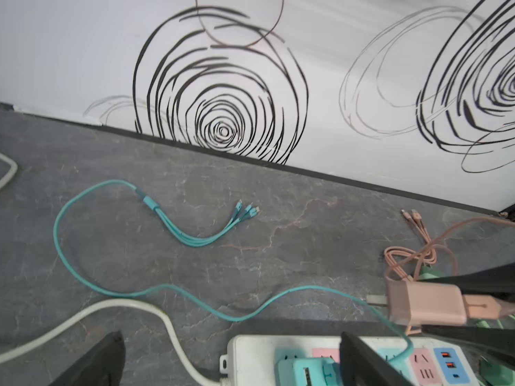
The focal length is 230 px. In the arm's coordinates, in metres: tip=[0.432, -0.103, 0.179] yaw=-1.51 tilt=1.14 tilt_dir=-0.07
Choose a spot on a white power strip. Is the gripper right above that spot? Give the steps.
White power strip: at (255, 352)
Going straight down, the gripper lands at: (182, 374)
Error right in the picture ~ 0.067 m
Error up in the picture ~ 0.016 m
Picture right, in the arm's axes = (cos(yaw), sin(yaw)) = (cos(-1.51), sin(-1.51)) = (0.061, -0.998)
Picture up, in the arm's axes = (-sin(yaw), cos(yaw)) = (0.998, 0.061)
Move = error right * picture right + error up * picture up = 0.067 * (0.061, -0.998) + 0.016 * (0.998, 0.061) = (0.020, -0.066) m
New position = tip + move = (0.432, -0.103) + (0.020, -0.066) = (0.452, -0.169) m
Distance to move = sqrt(0.020**2 + (-0.066)**2) = 0.069 m
Lined up (within 0.02 m)? 0.069 >= 0.02, so no
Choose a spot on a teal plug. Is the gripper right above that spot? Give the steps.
Teal plug: at (308, 377)
Going straight down, the gripper lands at: (182, 374)
Error right in the picture ~ 0.094 m
Error up in the picture ~ -0.006 m
Picture right, in the arm's axes = (cos(yaw), sin(yaw)) = (cos(-1.51), sin(-1.51)) = (0.061, -0.998)
Picture up, in the arm's axes = (-sin(yaw), cos(yaw)) = (0.998, 0.061)
Move = error right * picture right + error up * picture up = 0.094 * (0.061, -0.998) + (-0.006) * (0.998, 0.061) = (0.000, -0.094) m
New position = tip + move = (0.432, -0.103) + (0.000, -0.094) = (0.432, -0.197) m
Distance to move = sqrt(0.000**2 + (-0.094)**2) = 0.094 m
Lined up (within 0.02 m)? 0.094 >= 0.02, so no
